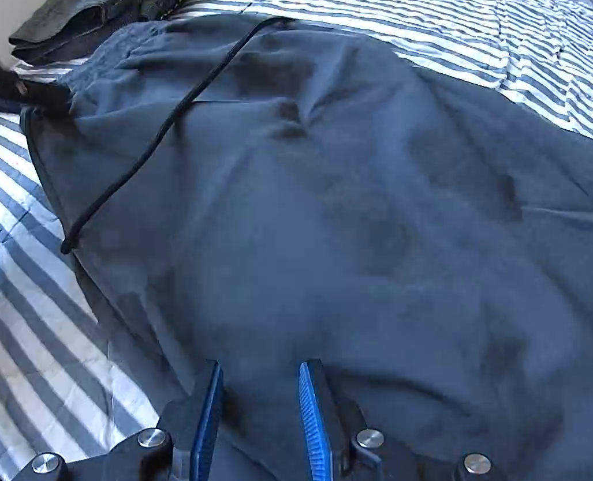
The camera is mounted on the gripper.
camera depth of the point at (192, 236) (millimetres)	138
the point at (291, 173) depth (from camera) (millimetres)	143
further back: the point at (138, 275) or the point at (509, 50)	point at (509, 50)
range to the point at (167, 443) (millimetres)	64
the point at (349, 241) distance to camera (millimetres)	128
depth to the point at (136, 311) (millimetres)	129
